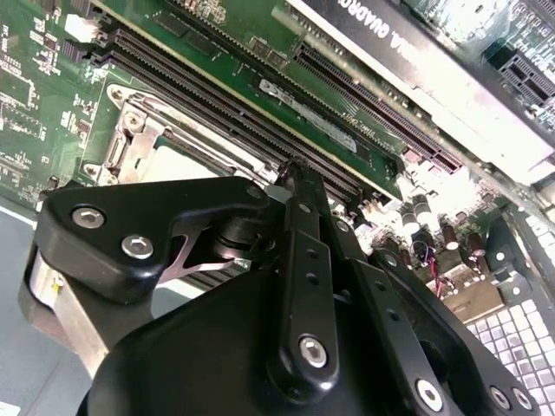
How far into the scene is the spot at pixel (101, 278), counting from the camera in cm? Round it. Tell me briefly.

Approximately 7 cm.

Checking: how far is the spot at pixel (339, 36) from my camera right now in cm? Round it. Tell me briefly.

7 cm, roughly.

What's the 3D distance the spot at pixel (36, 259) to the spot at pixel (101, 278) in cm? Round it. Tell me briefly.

approx 2 cm

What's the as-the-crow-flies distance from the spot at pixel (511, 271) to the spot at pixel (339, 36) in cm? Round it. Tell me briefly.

16 cm

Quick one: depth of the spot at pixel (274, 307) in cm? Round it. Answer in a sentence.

I'd estimate 8 cm.

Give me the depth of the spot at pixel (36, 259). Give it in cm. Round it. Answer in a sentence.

It's roughly 8 cm from the lens.

